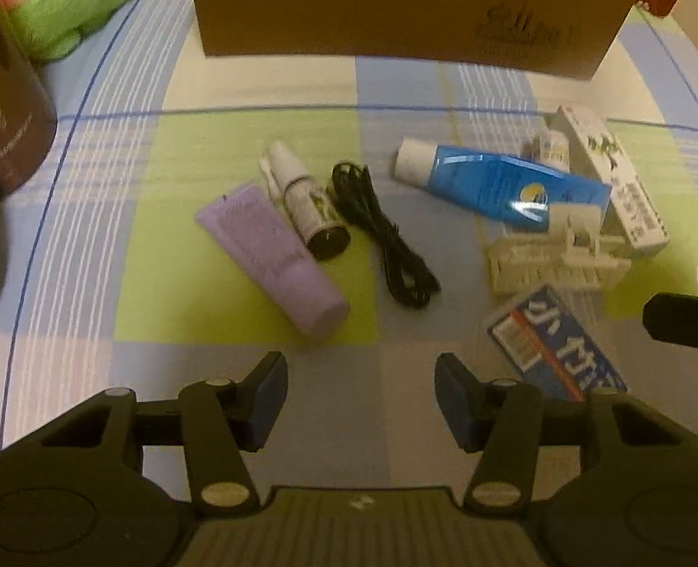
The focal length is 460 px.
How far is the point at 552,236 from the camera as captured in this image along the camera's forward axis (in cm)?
23.8

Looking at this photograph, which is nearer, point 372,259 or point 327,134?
point 372,259

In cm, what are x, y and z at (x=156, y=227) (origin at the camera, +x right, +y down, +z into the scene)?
(-11.9, -3.3, 26.7)

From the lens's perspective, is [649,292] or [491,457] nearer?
[491,457]

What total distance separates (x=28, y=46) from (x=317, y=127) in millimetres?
265

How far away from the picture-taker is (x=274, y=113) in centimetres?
31.0

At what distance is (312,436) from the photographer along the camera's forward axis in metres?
0.223

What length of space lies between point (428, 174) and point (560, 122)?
129mm

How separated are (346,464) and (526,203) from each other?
0.623 feet

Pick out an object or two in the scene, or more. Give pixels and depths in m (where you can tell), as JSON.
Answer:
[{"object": "small dropper bottle", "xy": [306, 201], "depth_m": 0.254}, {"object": "lilac tube", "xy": [272, 254], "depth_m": 0.239}, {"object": "coiled black cable", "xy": [380, 235]}, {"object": "brown box", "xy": [399, 12], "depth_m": 0.295}, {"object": "blue packet", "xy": [554, 341], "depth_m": 0.218}, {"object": "blue tube", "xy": [498, 183], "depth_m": 0.273}]

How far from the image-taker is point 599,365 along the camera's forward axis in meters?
0.213

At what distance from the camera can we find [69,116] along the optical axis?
11.79 inches

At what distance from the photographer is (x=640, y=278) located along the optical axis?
0.272m

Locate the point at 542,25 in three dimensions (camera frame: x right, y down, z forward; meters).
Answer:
(0.151, -0.200, 0.298)

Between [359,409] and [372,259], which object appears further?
[372,259]

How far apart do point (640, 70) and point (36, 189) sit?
0.556 metres

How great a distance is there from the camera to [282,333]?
0.804 feet

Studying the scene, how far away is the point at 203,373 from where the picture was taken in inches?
9.15
